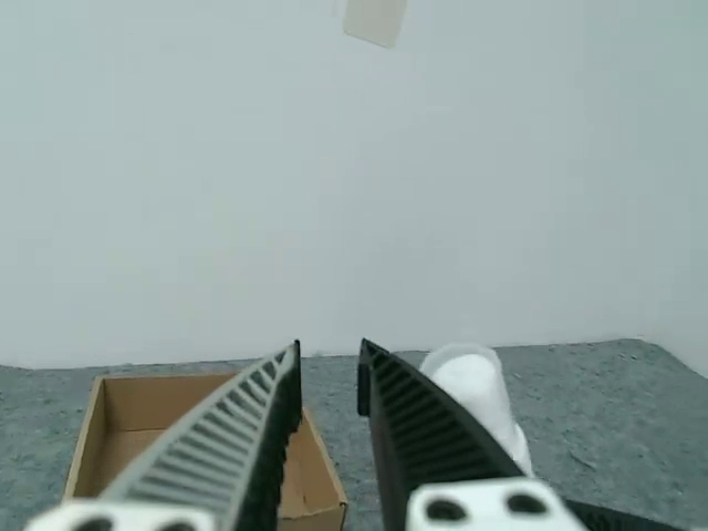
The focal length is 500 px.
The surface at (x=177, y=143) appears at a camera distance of 0.516 m.
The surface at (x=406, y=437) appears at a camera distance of 0.091 m.
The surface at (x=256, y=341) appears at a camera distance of 0.625 m.
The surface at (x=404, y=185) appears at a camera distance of 0.606 m.
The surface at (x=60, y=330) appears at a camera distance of 0.535 m.
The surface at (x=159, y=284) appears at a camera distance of 0.553 m.
